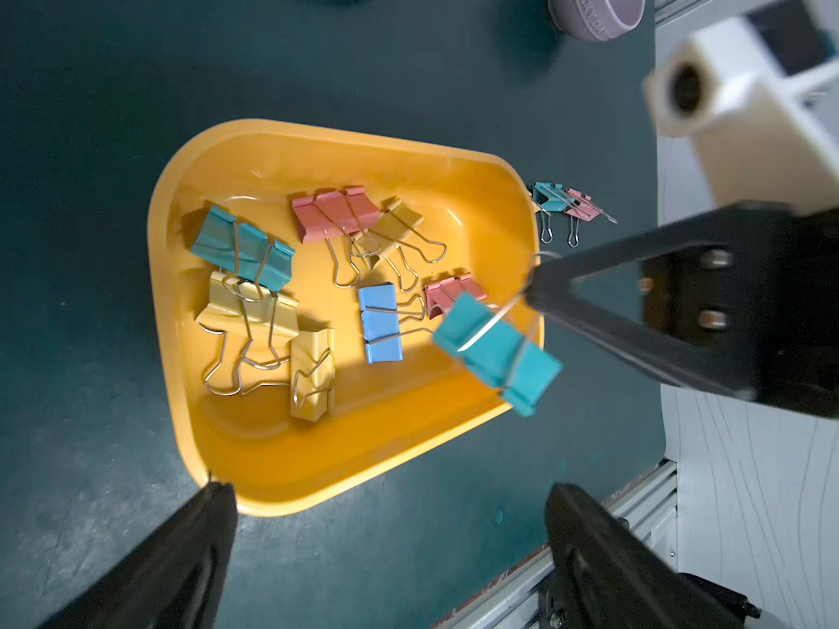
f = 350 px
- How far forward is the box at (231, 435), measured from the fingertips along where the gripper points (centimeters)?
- About 8.2 cm.
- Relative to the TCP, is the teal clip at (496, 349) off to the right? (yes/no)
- Yes.
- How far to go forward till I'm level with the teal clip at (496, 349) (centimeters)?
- About 5.3 cm.
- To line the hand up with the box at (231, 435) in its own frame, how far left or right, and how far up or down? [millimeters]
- Left by 90 mm, down by 61 mm.
